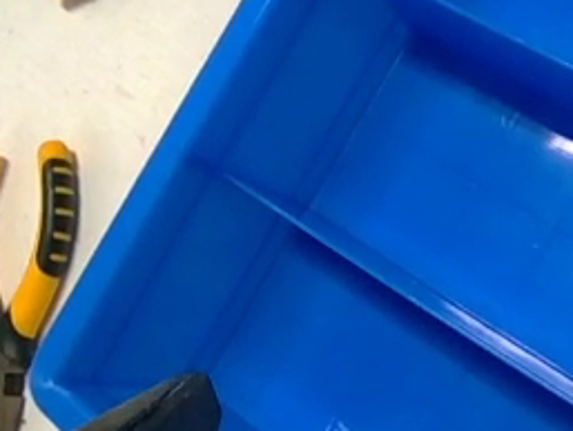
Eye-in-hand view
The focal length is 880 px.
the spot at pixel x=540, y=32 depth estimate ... 0.31 m
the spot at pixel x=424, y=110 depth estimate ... 0.33 m
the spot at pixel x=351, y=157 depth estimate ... 0.34 m
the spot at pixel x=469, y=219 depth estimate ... 0.31 m
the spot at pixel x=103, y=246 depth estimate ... 0.28 m
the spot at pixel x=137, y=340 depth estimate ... 0.30 m
